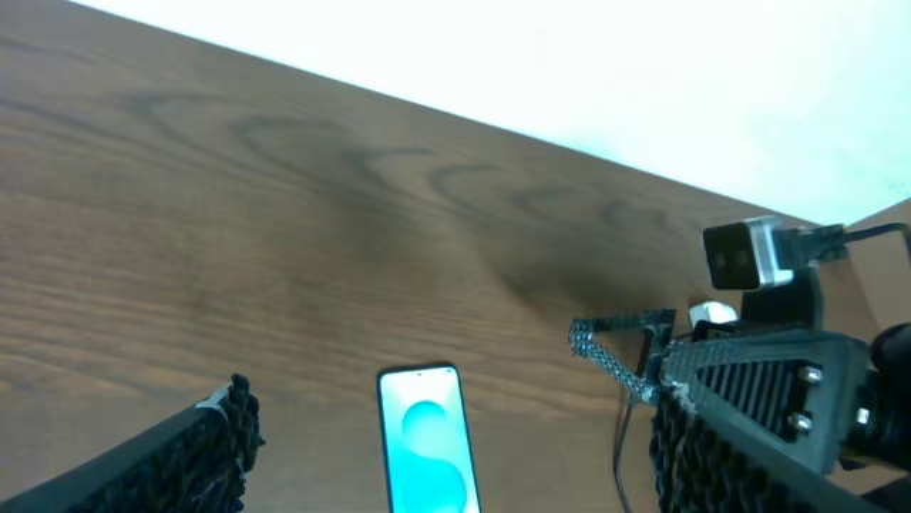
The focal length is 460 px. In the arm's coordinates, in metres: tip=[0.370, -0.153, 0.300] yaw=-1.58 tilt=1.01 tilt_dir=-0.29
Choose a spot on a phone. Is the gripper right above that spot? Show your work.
Phone: at (432, 483)
Spot straight below the gripper: (286, 480)
Offset right in the picture ≈ 0.114 m
Offset up in the picture ≈ 0.000 m
Picture right, in the arm's axes = (cos(yaw), sin(yaw)) = (cos(-1.58), sin(-1.58)) = (-0.009, -1.000)
Picture up, in the arm's axes = (-sin(yaw), cos(yaw)) = (1.000, -0.009)
Move = offset right × picture right + offset up × picture up = 0.114 × (-0.009, -1.000) + 0.000 × (1.000, -0.009) = (-0.001, -0.114) m
Target = tip + move = (0.370, -0.153) + (-0.001, -0.114) = (0.369, -0.267) m
Distance to move = √((-0.001)² + (-0.114)²) = 0.114 m
Lined up (within 0.02 m)? 0.114 ≥ 0.02, so no
